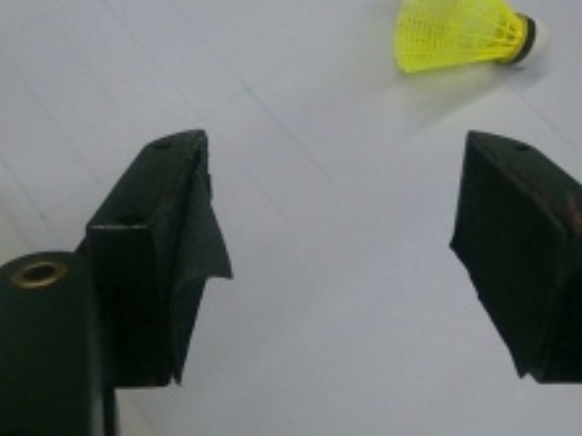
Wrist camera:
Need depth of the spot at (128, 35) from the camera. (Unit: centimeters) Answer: 30.7
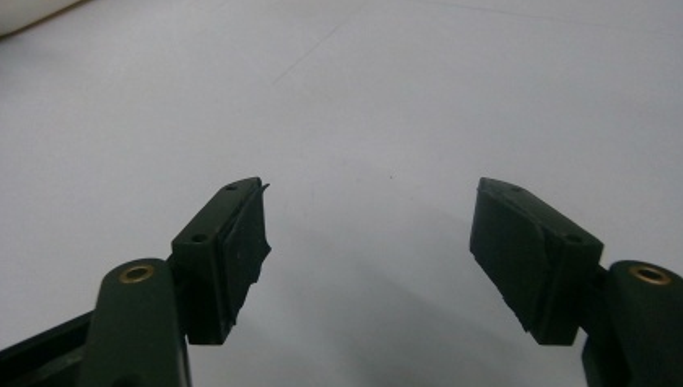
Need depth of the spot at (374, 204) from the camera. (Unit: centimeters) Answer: 15.1
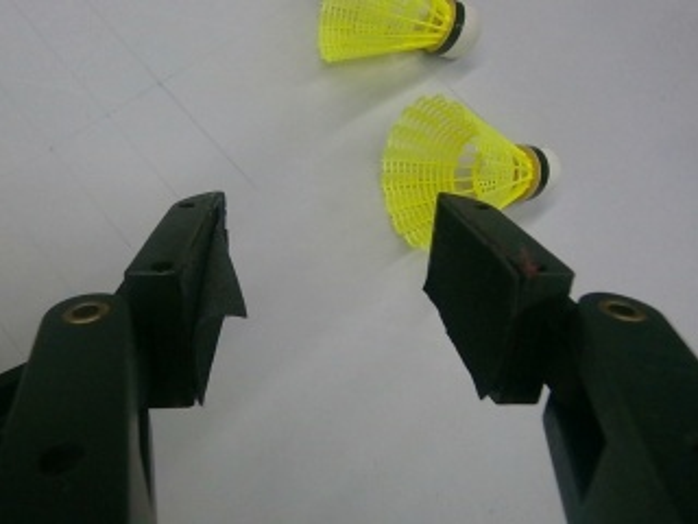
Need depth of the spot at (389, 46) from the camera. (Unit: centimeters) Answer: 24.3
